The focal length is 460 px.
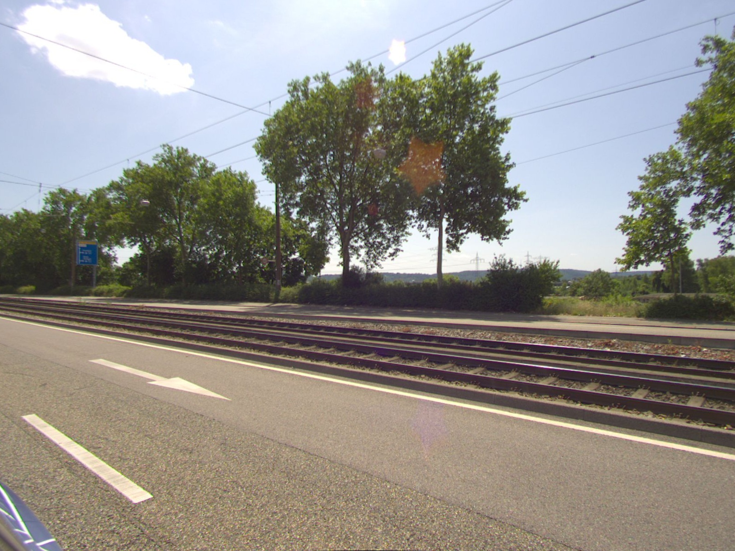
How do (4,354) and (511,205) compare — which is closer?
(4,354)

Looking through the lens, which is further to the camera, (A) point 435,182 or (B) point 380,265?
(B) point 380,265

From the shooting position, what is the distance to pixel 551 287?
84.9 ft

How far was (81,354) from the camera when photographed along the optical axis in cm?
999

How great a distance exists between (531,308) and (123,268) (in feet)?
230

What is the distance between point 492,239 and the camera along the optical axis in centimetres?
3315

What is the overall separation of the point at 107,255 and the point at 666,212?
265ft

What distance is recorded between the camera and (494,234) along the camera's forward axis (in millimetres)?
30253

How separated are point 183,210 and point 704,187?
51.8 meters

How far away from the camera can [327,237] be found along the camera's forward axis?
1478 inches

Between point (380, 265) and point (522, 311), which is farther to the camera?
point (380, 265)

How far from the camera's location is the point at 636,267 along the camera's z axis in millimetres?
22092

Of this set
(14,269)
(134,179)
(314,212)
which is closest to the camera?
(314,212)

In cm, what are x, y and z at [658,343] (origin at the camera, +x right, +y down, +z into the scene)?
(677, 153, 1060)

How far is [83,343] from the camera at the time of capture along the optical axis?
1195 centimetres

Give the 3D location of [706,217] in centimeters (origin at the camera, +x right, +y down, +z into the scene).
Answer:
(1627, -269, 2183)

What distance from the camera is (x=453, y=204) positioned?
3130 centimetres

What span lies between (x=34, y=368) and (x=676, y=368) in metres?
11.3

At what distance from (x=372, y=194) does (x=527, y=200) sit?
34.9 feet

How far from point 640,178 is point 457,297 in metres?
11.6

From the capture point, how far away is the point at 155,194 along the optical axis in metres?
47.0

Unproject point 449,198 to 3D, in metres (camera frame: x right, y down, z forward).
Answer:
(5.50, -5.02, 30.51)

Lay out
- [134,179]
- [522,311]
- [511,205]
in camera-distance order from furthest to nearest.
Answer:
[134,179] → [511,205] → [522,311]
